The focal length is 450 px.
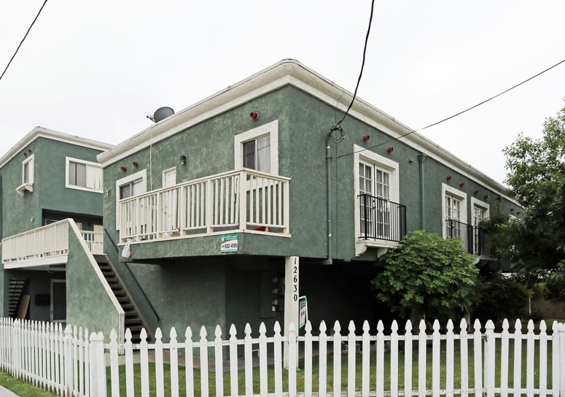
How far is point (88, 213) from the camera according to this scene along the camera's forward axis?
66.2 feet

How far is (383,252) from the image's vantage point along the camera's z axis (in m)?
11.0

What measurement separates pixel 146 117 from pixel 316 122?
7154 mm

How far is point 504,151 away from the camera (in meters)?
15.1

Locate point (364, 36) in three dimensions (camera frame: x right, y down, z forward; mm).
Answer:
(1292, -2529, 7237)

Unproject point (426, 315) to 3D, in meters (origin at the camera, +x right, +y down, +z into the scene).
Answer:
(3.25, 2.65, 10.14)

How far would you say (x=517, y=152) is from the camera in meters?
14.9

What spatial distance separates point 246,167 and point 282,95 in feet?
6.25

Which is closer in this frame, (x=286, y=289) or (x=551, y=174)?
(x=286, y=289)

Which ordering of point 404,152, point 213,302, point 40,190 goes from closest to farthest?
point 213,302 < point 404,152 < point 40,190

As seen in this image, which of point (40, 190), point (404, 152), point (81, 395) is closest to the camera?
point (81, 395)

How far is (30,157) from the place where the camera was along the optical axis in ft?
64.4

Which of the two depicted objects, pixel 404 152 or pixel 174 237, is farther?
pixel 404 152

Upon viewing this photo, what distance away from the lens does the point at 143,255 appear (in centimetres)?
991

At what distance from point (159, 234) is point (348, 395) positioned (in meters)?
5.62

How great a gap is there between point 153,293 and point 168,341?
1.29m

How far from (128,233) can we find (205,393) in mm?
5946

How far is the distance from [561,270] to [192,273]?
30.3 ft

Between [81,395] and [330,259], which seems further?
[330,259]

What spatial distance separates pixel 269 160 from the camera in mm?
9584

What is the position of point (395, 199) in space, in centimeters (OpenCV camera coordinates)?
(301, 3, 1208)

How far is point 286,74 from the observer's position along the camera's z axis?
9.09 m

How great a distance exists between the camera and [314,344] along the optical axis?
12.6 m
